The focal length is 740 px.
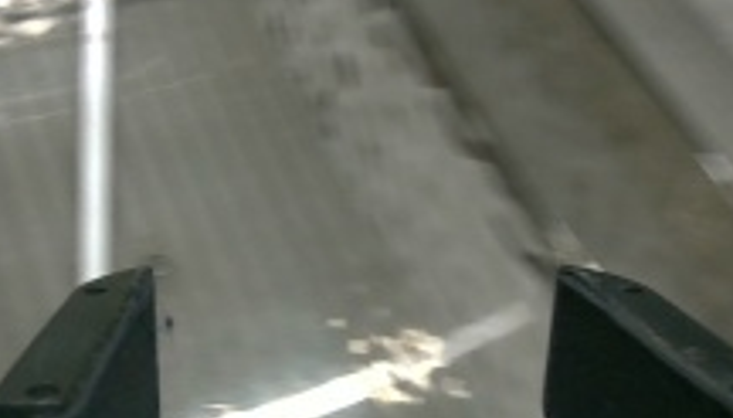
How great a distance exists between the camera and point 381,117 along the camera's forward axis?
0.754 feet

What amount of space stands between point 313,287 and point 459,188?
0.198ft

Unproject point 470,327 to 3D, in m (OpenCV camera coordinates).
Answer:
(0.029, 0.034, 0.214)

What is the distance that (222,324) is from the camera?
0.22 metres

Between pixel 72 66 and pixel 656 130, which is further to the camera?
pixel 72 66

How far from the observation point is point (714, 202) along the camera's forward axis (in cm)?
20.0

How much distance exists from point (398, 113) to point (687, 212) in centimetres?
8.3

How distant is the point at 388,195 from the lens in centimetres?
23.7

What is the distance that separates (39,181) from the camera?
229 millimetres

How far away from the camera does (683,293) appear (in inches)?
8.47

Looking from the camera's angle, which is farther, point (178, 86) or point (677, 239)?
point (178, 86)

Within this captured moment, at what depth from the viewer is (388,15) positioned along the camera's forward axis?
21.1 cm

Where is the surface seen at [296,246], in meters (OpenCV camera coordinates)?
(-0.023, 0.012, 0.240)

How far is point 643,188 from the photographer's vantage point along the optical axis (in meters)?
0.22

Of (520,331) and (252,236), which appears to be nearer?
(520,331)

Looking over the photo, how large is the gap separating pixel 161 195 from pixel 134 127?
0.097 feet

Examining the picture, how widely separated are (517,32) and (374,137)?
0.06 meters

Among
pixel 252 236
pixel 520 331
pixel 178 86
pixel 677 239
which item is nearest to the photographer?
pixel 520 331

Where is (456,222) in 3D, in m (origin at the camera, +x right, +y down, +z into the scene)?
(0.024, 0.004, 0.207)

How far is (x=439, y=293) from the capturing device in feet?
0.74

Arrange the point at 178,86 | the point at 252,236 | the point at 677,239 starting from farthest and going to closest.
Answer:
the point at 178,86, the point at 252,236, the point at 677,239

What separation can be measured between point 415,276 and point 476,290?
0.03m

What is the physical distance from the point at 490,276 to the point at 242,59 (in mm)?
135
